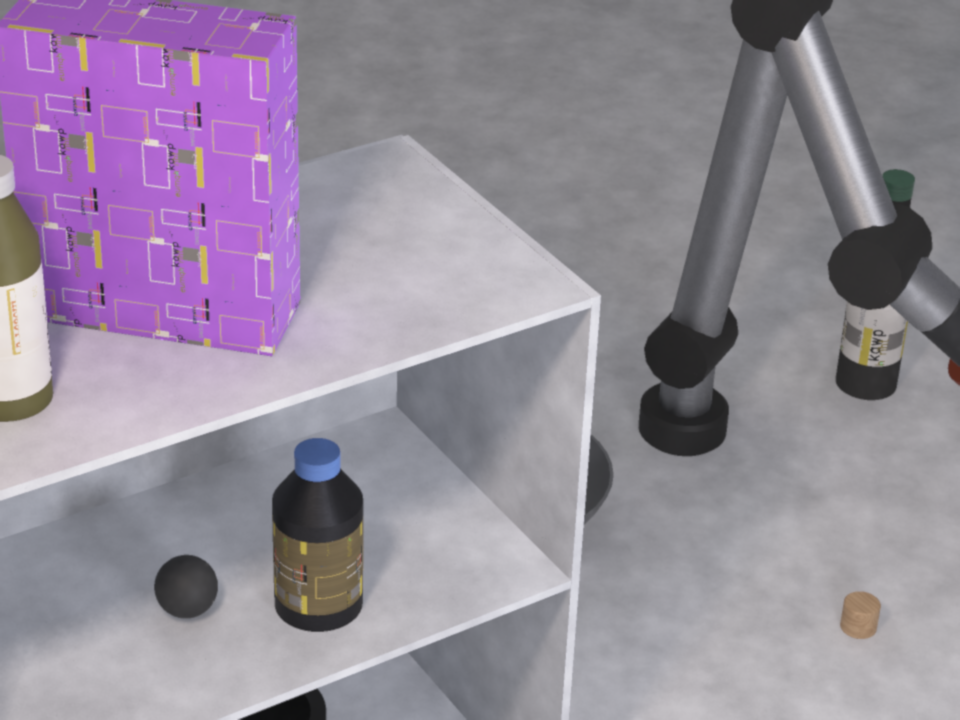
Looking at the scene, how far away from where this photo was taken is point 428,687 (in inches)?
71.45

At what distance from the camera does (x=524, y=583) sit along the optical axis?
1.564 meters

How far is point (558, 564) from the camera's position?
5.173 ft

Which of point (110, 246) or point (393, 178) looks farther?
point (393, 178)

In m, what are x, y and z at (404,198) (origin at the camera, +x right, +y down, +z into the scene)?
(-0.051, -0.110, 1.530)

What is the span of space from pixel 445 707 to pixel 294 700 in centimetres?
12.6

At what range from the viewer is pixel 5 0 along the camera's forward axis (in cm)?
283.3

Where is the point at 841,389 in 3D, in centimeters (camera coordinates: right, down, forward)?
(35.1, 2.9, 218.9)

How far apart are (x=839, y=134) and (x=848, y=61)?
0.995 meters

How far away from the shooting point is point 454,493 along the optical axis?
164.4 centimetres

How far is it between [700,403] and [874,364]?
19.2 cm

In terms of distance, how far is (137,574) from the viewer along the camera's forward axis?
155.8 centimetres

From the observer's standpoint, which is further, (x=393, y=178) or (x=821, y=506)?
(x=821, y=506)

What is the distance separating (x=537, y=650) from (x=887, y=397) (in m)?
0.668

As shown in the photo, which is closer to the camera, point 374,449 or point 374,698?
point 374,449

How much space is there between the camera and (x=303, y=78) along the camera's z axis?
2687mm

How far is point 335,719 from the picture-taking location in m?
1.781
